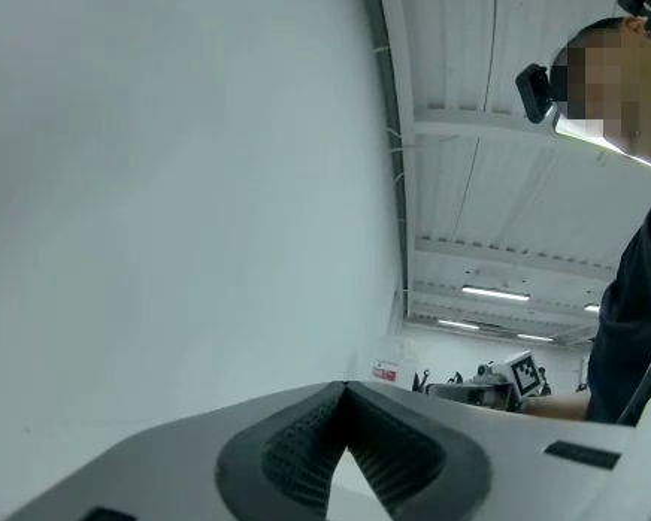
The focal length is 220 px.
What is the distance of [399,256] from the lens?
10.795ft

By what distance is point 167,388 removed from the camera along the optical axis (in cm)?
32.6

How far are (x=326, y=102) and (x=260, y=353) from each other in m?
0.84

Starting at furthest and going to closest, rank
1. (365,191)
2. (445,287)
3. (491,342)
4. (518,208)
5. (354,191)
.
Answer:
(491,342), (445,287), (518,208), (365,191), (354,191)

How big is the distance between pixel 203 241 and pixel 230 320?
18.4cm

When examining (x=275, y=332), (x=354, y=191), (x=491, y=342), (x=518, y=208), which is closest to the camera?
(x=275, y=332)

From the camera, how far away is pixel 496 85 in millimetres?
1086

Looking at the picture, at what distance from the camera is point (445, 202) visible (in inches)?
91.58

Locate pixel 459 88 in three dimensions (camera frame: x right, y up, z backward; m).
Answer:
(0.917, 1.240, -1.232)

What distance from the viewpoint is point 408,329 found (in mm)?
6584

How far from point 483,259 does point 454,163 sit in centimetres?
161.3

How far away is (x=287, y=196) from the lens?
1.996ft

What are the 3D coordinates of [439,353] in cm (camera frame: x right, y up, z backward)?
(334.7, -272.4, -582.8)

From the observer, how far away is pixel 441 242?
9.948ft

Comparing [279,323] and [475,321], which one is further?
[475,321]

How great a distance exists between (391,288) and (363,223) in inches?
74.71

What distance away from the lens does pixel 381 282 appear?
2.15 meters

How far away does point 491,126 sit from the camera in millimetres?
1204

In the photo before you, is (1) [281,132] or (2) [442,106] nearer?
(1) [281,132]

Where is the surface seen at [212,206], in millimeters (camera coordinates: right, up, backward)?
(-210, 101, -398)

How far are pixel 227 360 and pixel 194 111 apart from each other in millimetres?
497

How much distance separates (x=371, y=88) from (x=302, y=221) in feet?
3.42

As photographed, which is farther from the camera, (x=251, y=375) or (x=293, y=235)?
(x=293, y=235)
